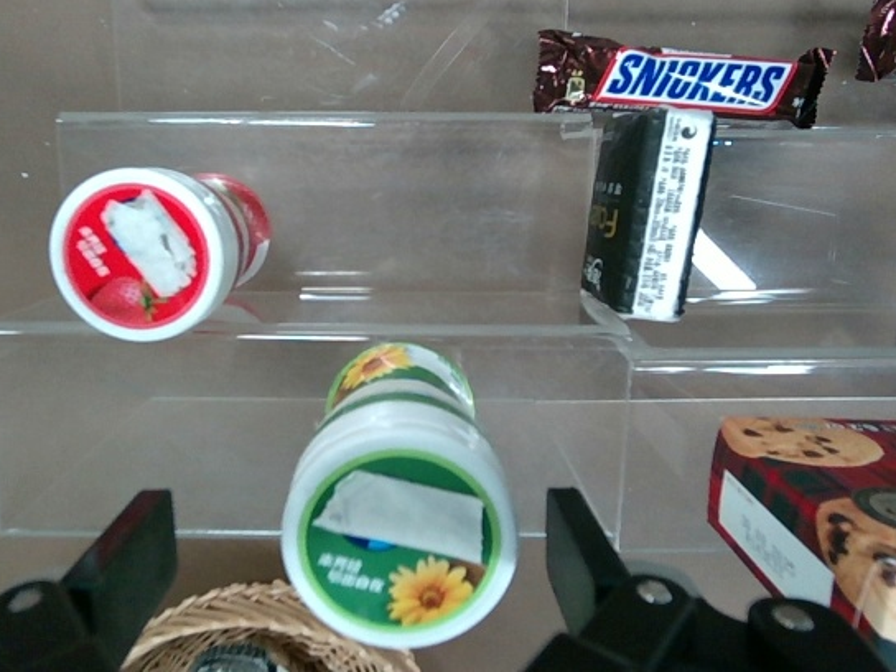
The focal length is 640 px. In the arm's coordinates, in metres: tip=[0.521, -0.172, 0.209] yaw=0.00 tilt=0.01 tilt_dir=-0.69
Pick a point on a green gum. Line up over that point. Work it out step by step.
Green gum: pixel (399, 529)
Going straight down, the gripper lands at: (363, 495)
Gap right in the image ≈ 0.009 m
Gap up in the image ≈ -0.002 m
Image right, in the arm's axes = (cos(yaw), sin(yaw)) = (cos(0.00), sin(0.00)) = (1.000, 0.000)
Image up, in the arm's axes = (-sin(yaw), cos(yaw)) = (0.000, 1.000)
Move = gap right · image right + gap up · image up = 0.009 · (1.000, 0.000) + (-0.002) · (0.000, 1.000) = (0.009, -0.002) m
Goal = tip + move = (0.521, -0.172) + (0.009, -0.002) = (0.530, -0.174) m
Distance to move = √(0.009² + (-0.002)²) = 0.009 m
Lined up before the move (within 0.02 m)? 0.009 < 0.02, so yes
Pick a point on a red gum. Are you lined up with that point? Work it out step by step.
Red gum: pixel (149, 254)
Going straight down, the gripper lands at: (363, 495)
Gap right in the image ≈ -0.067 m
Gap up in the image ≈ 0.056 m
Image right, in the arm's axes = (cos(yaw), sin(yaw)) = (cos(0.00), sin(0.00)) = (1.000, 0.000)
Image up, in the arm's axes = (-sin(yaw), cos(yaw)) = (0.000, 1.000)
Move = gap right · image right + gap up · image up = -0.067 · (1.000, 0.000) + 0.056 · (0.000, 1.000) = (-0.067, 0.056) m
Goal = tip + move = (0.521, -0.172) + (-0.067, 0.056) = (0.454, -0.116) m
Distance to move = √((-0.067)² + 0.056²) = 0.087 m
Lined up (within 0.02 m)? 0.087 ≥ 0.02, so no
